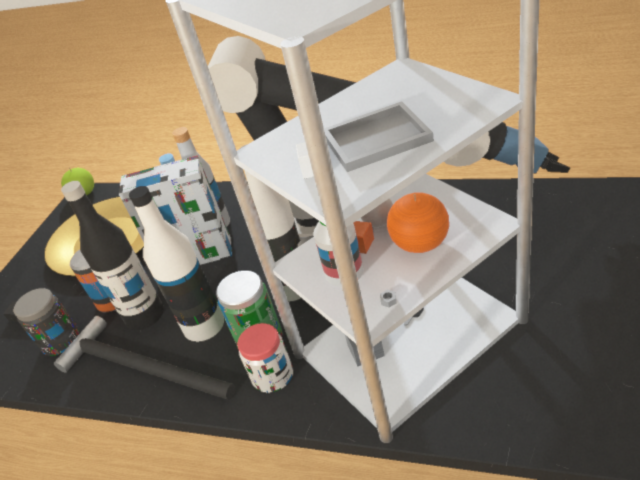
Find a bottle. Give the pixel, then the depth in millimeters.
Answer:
(114, 263), 1019 millimeters

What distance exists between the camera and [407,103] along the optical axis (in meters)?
0.756

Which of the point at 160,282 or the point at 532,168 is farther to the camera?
the point at 160,282

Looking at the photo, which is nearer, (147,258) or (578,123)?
(147,258)

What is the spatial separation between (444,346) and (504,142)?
36.0 centimetres

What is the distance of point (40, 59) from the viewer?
198.76 inches

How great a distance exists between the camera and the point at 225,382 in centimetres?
96.2

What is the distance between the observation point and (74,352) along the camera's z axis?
1081 mm

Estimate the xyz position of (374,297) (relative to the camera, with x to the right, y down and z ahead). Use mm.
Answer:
(70, 74, 788)

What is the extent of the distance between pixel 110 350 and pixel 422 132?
68.0cm

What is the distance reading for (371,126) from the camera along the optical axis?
72.7cm

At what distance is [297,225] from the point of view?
1.200 meters

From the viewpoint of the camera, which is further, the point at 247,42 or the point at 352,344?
the point at 247,42

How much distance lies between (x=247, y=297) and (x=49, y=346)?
414 millimetres

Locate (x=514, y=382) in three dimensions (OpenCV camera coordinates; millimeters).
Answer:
(281, 206, 887)

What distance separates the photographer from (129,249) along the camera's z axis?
1.041 meters

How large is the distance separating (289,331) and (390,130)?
38.3 centimetres

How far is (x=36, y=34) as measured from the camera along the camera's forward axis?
5566mm
